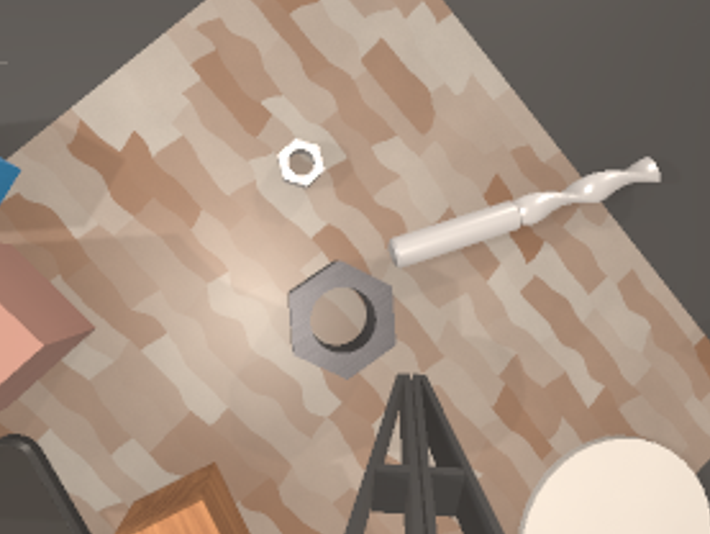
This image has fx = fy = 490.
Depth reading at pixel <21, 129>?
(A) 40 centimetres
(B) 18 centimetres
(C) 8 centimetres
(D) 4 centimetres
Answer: (B) 18 centimetres
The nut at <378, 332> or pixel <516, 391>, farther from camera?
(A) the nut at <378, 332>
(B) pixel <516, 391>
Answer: (B) pixel <516, 391>
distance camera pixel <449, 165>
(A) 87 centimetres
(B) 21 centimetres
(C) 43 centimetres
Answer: (B) 21 centimetres
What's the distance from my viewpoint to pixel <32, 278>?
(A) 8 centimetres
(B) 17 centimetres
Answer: (B) 17 centimetres
